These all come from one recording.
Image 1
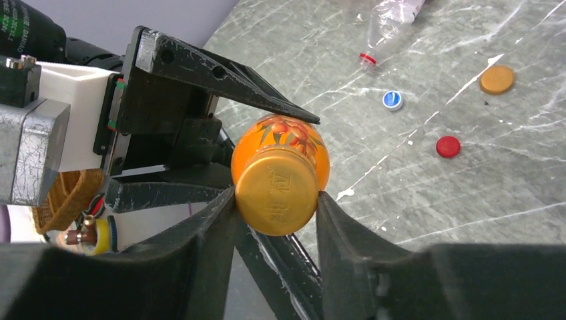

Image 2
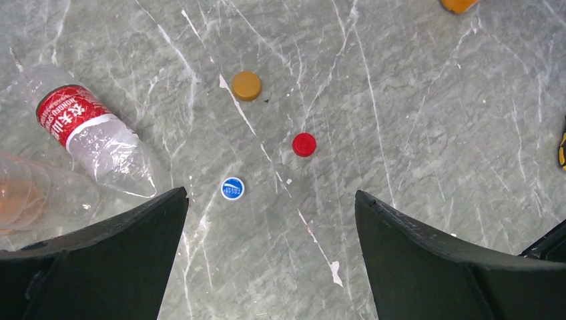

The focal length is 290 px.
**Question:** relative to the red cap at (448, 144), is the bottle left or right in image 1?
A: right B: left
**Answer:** B

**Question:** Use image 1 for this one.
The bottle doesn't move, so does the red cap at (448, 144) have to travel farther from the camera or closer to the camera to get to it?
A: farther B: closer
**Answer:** B

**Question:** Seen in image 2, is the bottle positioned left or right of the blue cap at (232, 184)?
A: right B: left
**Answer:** B

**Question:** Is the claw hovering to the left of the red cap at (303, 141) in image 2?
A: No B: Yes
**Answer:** B

